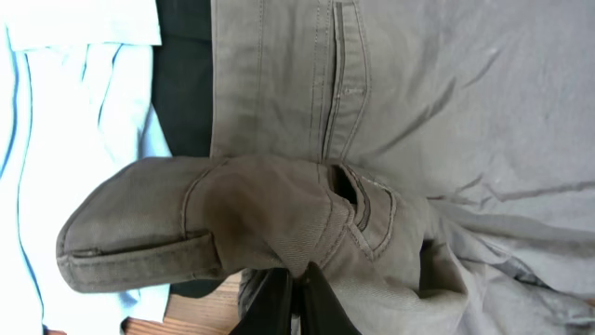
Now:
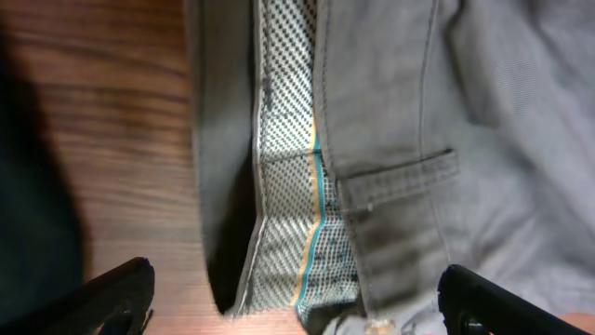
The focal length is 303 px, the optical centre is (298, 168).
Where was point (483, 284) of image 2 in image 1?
on the gripper
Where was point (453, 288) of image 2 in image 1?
on the gripper
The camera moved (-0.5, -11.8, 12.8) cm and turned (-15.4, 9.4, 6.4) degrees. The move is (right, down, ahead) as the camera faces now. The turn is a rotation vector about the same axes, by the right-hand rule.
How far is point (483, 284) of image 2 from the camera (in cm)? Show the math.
In image 1: it moves with the camera, so can't triangulate
Estimated depth ≈ 7.6 cm
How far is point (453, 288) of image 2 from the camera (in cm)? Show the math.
In image 1: it moves with the camera, so can't triangulate
Estimated depth ≈ 8.8 cm
